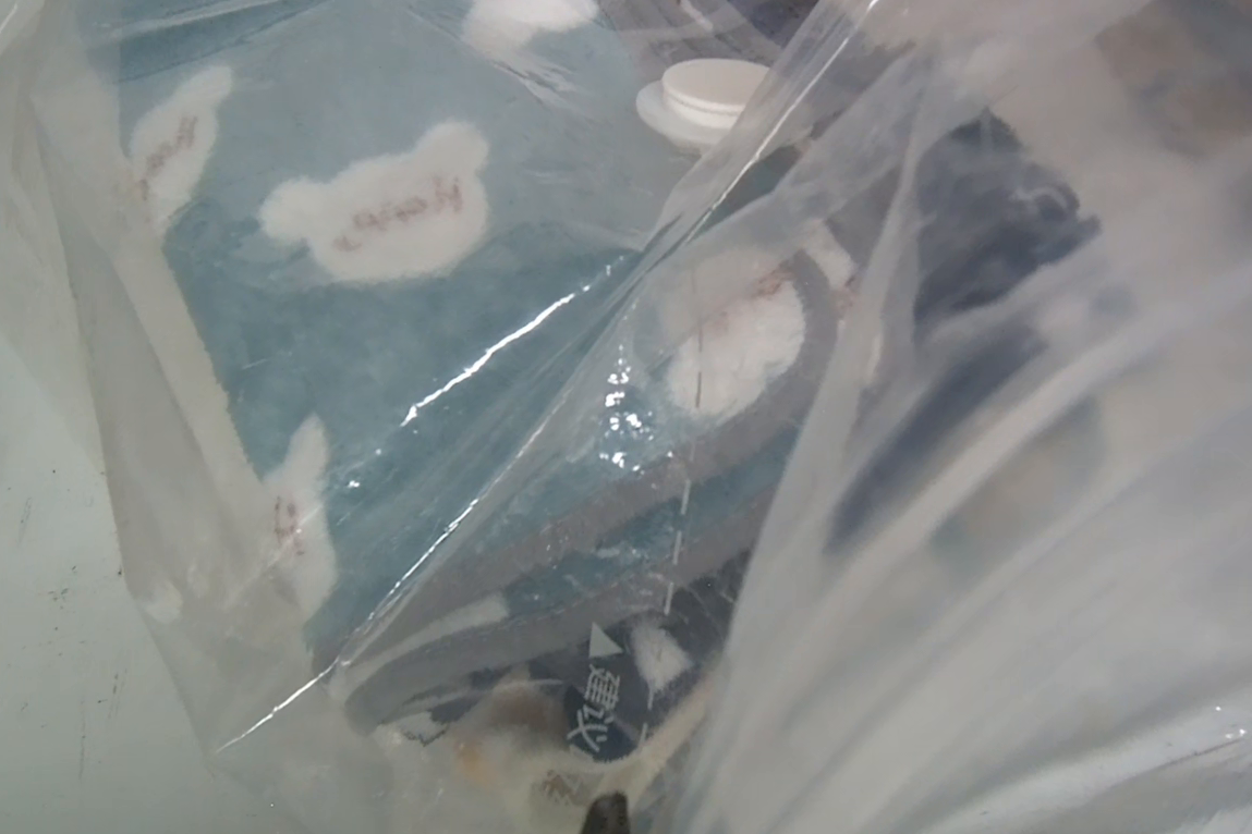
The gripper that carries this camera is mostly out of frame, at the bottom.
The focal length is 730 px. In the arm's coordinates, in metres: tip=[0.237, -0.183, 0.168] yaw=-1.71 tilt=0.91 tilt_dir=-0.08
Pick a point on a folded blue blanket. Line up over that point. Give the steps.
Folded blue blanket: at (360, 224)
Going straight down, the gripper lands at: (699, 802)
Offset right in the image ≈ -0.090 m
Offset up in the image ≈ 0.140 m
Image right, in the arm's axes = (cos(yaw), sin(yaw)) = (cos(-1.71), sin(-1.71)) = (-0.139, -0.990)
Image up, in the arm's axes = (-sin(yaw), cos(yaw)) = (0.990, -0.139)
Move = offset right · image right + offset up · image up = -0.090 · (-0.139, -0.990) + 0.140 · (0.990, -0.139) = (0.151, 0.070) m
Target = tip + move = (0.237, -0.183) + (0.151, 0.070) = (0.388, -0.113) m
Length of the move = √(0.151² + 0.070²) = 0.166 m
Lined up to begin with (within 0.02 m)? 0.166 ≥ 0.02, so no
